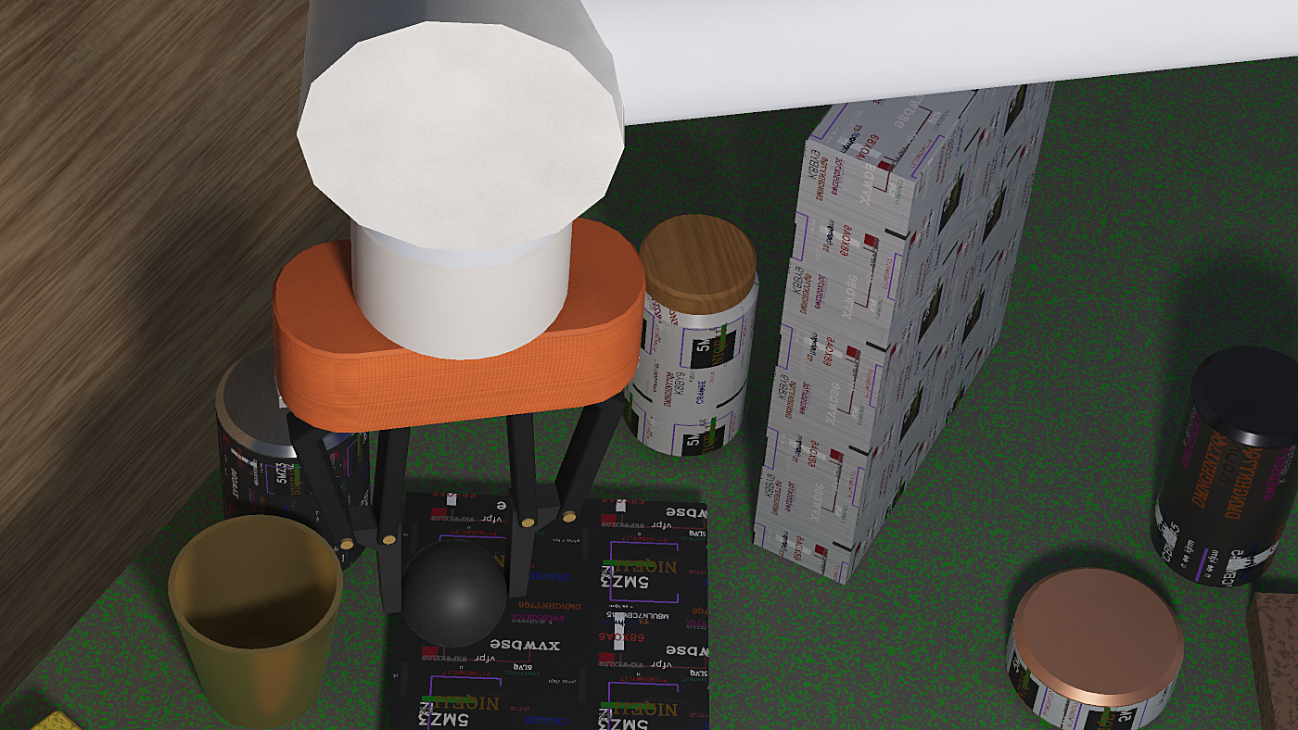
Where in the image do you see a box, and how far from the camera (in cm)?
[889, 304], 138.7 cm

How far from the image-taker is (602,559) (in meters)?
1.52

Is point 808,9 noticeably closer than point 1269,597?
Yes

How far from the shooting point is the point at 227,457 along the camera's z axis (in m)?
1.47

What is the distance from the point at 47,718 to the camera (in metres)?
1.42

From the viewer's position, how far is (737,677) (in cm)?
150.8

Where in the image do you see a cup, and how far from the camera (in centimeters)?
(255, 608), 149.2 centimeters

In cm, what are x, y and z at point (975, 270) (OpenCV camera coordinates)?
(16.5, -4.8, 152.9)

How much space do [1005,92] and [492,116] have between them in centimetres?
60.8

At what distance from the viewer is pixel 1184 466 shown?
4.966 feet

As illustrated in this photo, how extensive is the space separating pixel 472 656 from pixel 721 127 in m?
0.42

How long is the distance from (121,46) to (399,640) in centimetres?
37.6

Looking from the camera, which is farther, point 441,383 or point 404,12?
point 441,383

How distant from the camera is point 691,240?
1.53m

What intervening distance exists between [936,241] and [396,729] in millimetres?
348

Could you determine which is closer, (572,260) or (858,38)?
(858,38)

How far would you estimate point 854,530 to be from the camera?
4.965 feet

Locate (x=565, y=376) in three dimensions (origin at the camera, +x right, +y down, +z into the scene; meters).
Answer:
(-0.027, 0.004, 0.988)

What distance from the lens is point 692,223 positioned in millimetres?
1534
